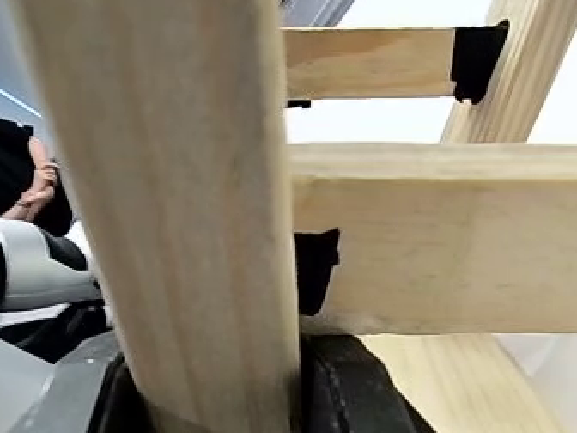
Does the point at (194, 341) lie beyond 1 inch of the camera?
yep

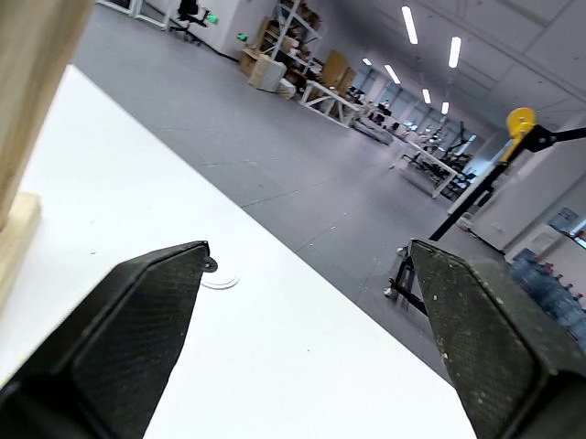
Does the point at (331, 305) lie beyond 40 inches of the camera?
nope

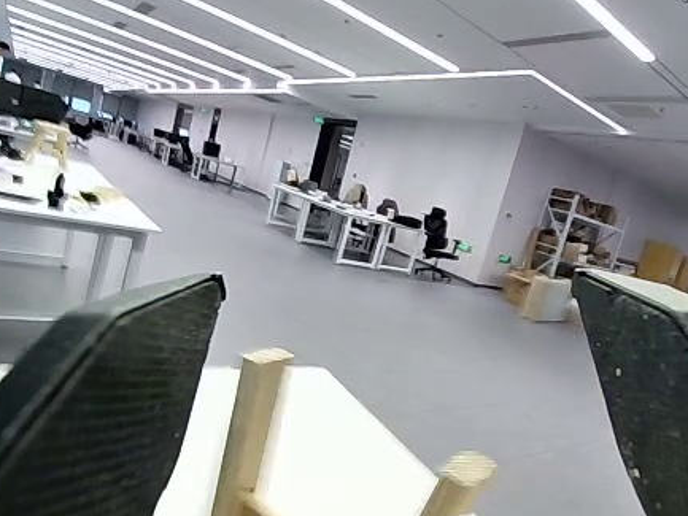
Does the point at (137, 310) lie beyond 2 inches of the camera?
yep

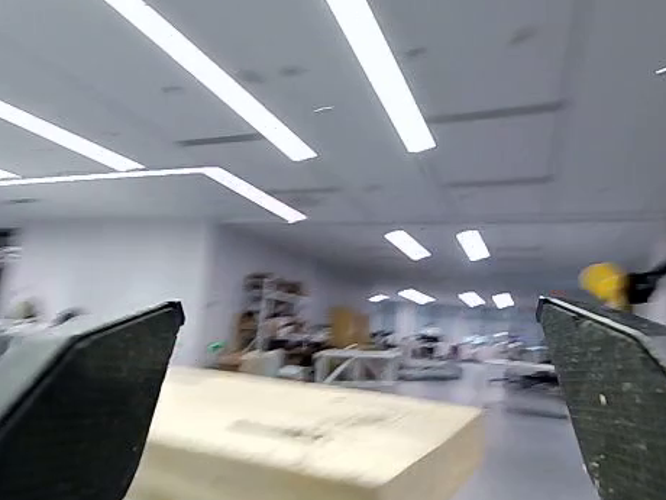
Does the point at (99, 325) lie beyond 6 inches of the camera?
nope

